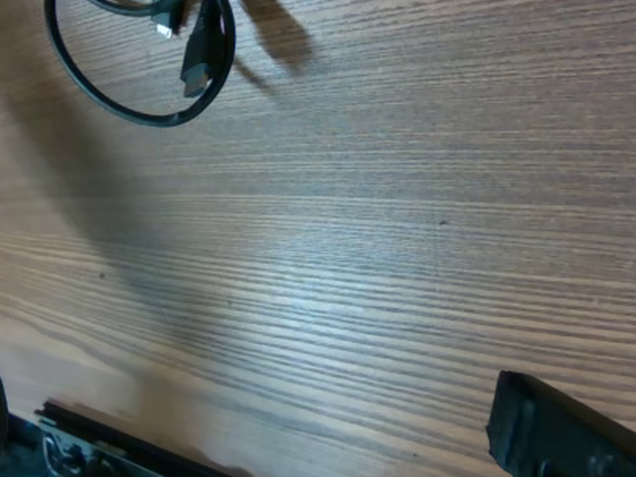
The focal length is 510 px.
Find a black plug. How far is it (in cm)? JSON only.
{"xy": [204, 49], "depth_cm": 23.0}
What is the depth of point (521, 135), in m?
0.21
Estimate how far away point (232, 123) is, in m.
0.29
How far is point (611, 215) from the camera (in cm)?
20.5
